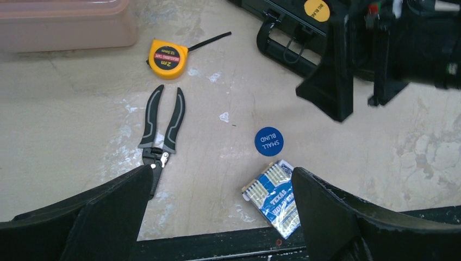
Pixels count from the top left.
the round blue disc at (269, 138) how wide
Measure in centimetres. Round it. approx. 5 cm
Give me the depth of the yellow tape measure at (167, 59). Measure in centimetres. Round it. approx. 37 cm
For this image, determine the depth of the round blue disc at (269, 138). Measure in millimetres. approx. 391 mm
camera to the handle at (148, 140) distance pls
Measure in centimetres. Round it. approx. 35 cm
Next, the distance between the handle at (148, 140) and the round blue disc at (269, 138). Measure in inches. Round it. approx. 8 in
